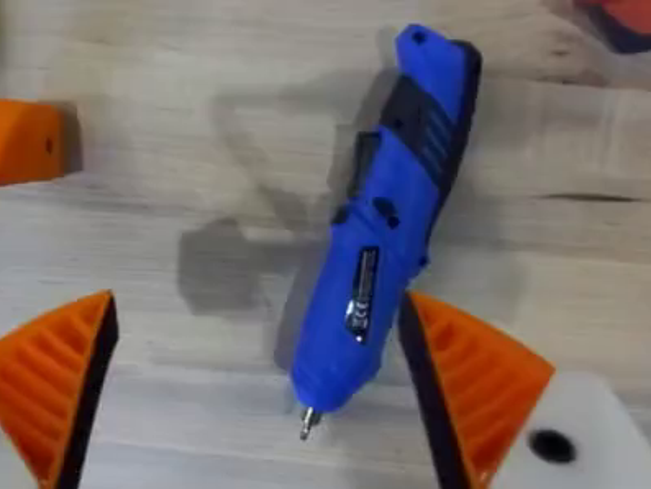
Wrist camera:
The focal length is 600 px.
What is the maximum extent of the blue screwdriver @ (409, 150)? 0.212m
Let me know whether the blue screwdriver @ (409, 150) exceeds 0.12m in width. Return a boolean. False
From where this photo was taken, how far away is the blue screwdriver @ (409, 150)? 0.294m
